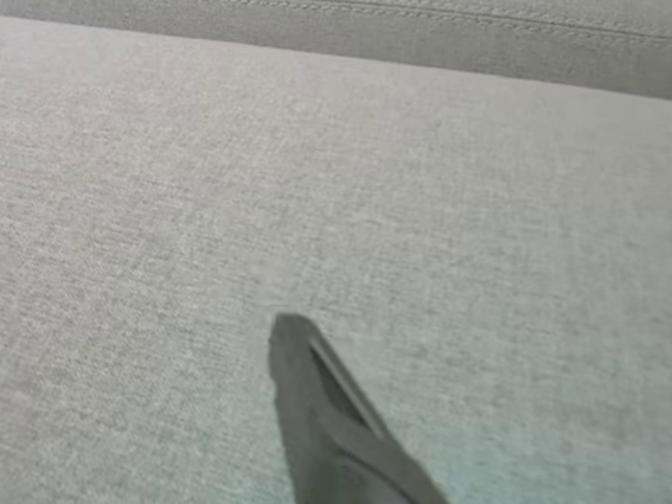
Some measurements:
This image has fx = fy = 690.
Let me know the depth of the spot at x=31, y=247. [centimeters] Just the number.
16.9
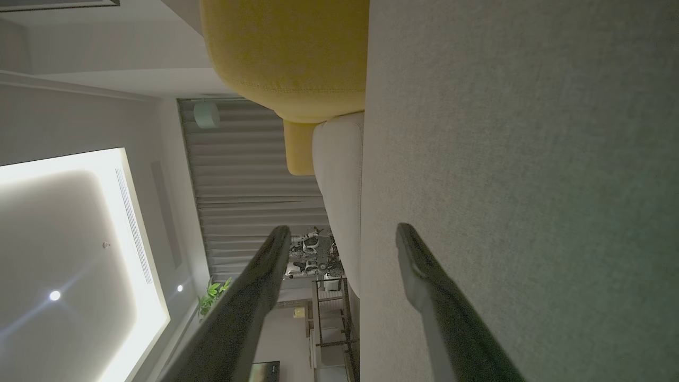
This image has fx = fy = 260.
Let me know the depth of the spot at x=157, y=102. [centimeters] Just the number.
337.8
